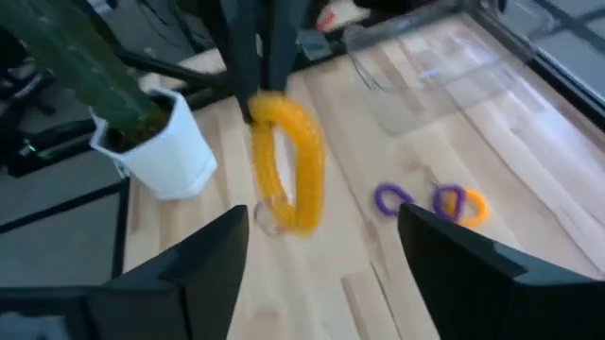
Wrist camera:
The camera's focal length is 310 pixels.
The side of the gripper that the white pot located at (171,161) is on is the left.
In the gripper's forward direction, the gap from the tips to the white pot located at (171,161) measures 33.0 cm.
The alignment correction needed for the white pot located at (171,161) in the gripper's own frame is 20.1 cm to the left and 9.4 cm down.
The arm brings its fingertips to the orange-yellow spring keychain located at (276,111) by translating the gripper 1.9 cm to the left, 3.6 cm up and 1.5 cm forward.
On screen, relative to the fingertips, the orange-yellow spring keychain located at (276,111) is higher.
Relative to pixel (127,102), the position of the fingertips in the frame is lower.
